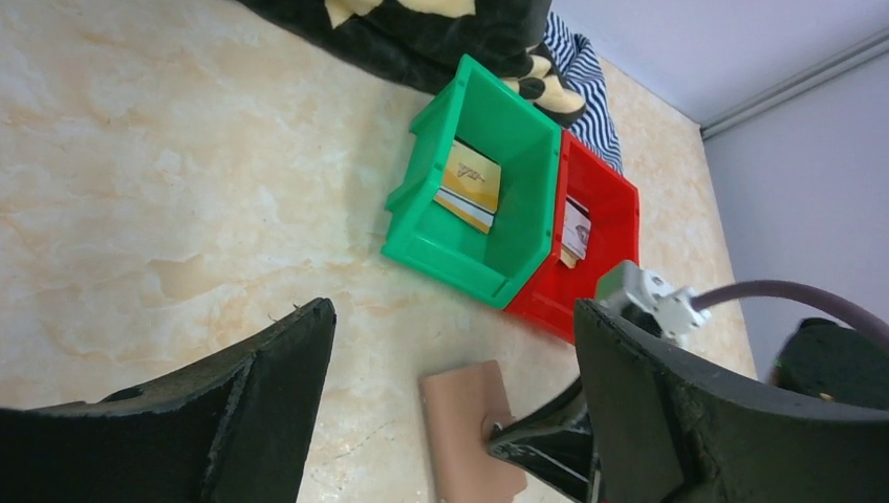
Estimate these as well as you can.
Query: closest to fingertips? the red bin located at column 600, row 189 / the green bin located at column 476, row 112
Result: The green bin.
